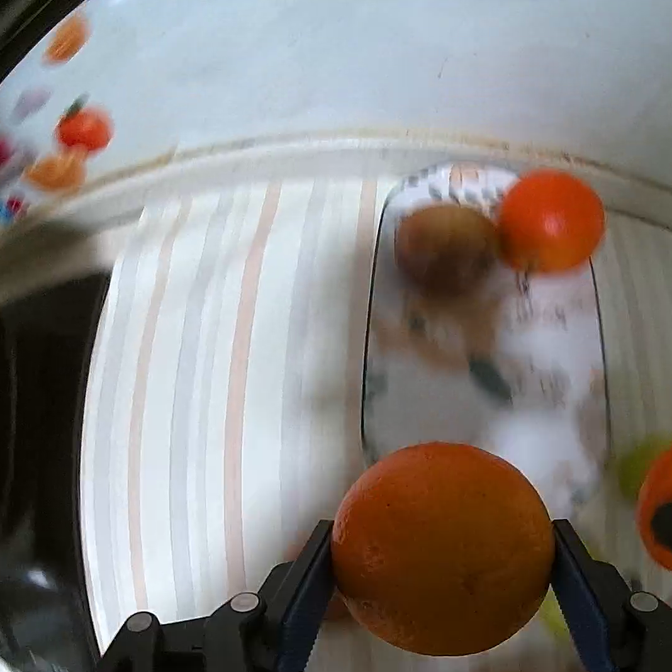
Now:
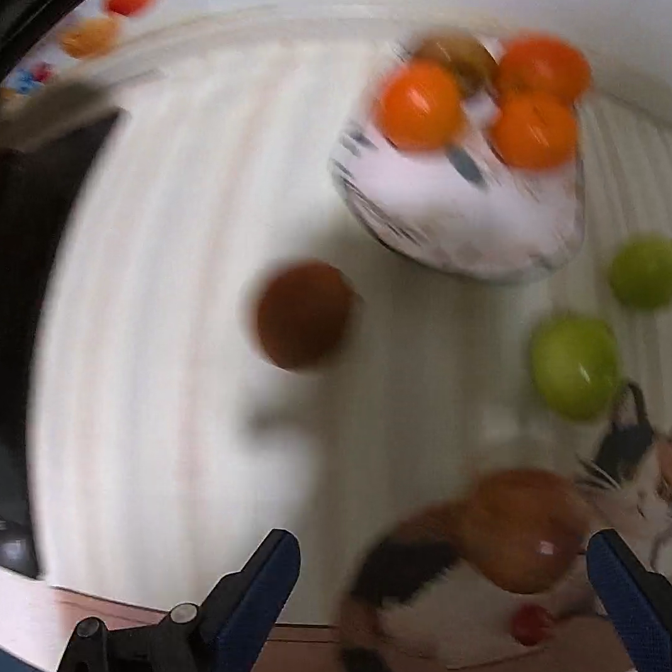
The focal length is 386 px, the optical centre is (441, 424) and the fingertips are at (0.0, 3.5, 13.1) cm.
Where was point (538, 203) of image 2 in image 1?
[560, 403]
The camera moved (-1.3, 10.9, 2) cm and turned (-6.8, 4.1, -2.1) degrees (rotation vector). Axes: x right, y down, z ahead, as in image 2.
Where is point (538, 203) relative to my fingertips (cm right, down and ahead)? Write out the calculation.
In image 1: (560, 403)
Lens distortion: too large to triangulate
Estimated depth ≈ 23.0 cm
Right of the camera ≈ 6.8 cm
Down from the camera ≈ -15.3 cm
Offset = (right, down, depth) − fingertips = (6.8, -15.3, 23.0) − (0.0, 3.5, 13.1) = (6.8, -18.8, 9.9) cm
Is that point where the fingertips would close? no
